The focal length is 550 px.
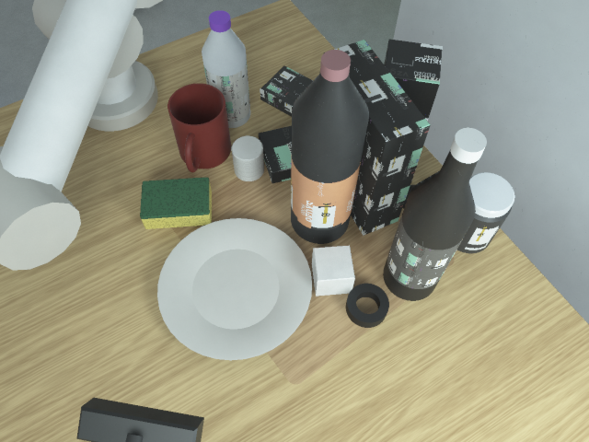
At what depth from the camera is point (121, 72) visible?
0.833 meters

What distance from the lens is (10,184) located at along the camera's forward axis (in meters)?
0.654

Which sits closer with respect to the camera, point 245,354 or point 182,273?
point 245,354

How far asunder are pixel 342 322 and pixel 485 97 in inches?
27.76

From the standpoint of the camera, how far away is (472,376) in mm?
710

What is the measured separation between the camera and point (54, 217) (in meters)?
0.674

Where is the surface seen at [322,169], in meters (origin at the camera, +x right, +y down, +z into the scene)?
(0.033, -0.060, 0.651)

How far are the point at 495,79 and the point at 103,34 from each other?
0.796 m

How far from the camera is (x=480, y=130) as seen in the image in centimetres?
126.5

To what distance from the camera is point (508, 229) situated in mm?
1343

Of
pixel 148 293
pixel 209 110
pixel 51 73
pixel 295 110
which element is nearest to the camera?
pixel 295 110

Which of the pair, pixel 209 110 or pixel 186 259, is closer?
pixel 186 259

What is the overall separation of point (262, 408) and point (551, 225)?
822 mm

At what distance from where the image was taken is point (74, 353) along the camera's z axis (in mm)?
719

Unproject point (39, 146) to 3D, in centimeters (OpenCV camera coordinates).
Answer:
(-31.3, -9.1, 67.7)

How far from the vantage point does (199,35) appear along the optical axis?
40.59 inches

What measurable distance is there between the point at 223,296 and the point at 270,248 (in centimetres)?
9.7
